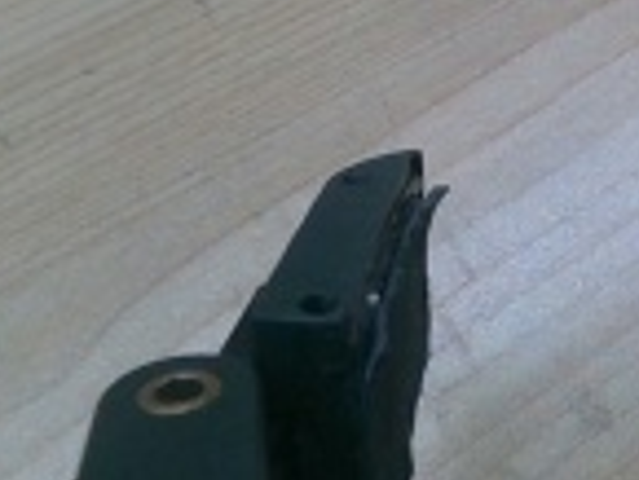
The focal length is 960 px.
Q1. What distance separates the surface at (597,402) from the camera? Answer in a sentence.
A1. In this image, the depth of the surface at (597,402) is roughly 15.1 cm.

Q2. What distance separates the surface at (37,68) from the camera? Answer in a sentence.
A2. In this image, the depth of the surface at (37,68) is roughly 18.8 cm.

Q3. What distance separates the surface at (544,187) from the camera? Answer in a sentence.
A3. In this image, the depth of the surface at (544,187) is roughly 16.2 cm.

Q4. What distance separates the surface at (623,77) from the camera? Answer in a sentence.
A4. In this image, the depth of the surface at (623,77) is roughly 16.5 cm.

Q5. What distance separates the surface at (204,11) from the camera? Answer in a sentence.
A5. In this image, the depth of the surface at (204,11) is roughly 18.5 cm.

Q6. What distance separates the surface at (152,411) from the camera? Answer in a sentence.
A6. In this image, the depth of the surface at (152,411) is roughly 7.4 cm.

